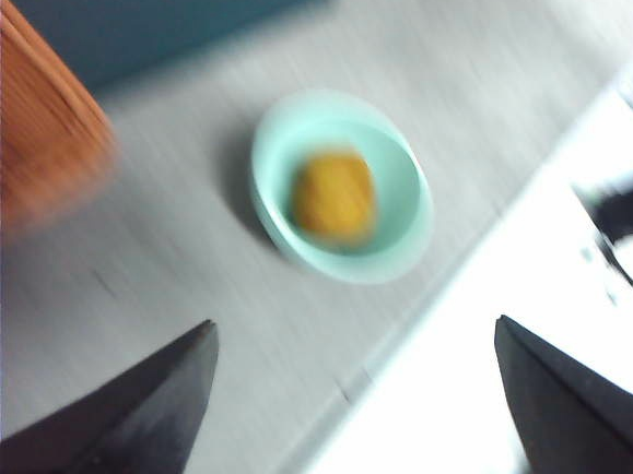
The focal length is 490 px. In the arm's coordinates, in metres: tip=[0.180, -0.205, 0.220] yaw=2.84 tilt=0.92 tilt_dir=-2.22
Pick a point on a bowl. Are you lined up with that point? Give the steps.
Bowl: pixel (314, 121)
Where the gripper would land if lowered vertically: (217, 413)
Gap right in the image ≈ 0.037 m
Gap up in the image ≈ 0.192 m
Image right, in the arm's axes = (cos(yaw), sin(yaw)) = (cos(2.84), sin(2.84)) = (-0.955, 0.297)
Image up, in the arm's axes = (-sin(yaw), cos(yaw)) = (-0.297, -0.955)
Move = gap right × image right + gap up × image up = 0.037 × (-0.955, 0.297) + 0.192 × (-0.297, -0.955) = (-0.092, -0.172) m
Goal = tip + move = (0.180, -0.205) + (-0.092, -0.172) = (0.088, -0.377) m
Distance to move = √((-0.092)² + (-0.172)²) = 0.195 m
Lined up (within 0.02 m)? 0.195 ≥ 0.02, so no
